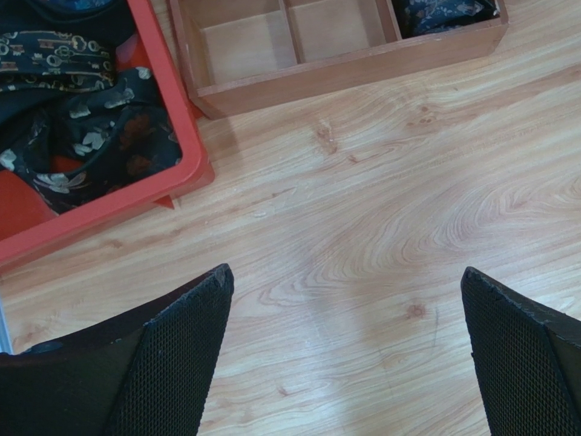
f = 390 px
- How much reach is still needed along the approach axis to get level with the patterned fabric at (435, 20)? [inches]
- 9.9 in
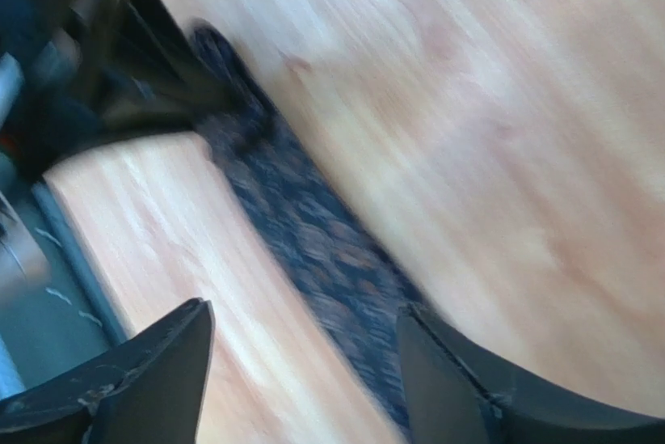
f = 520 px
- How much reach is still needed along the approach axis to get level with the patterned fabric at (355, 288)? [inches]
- 2.7 in
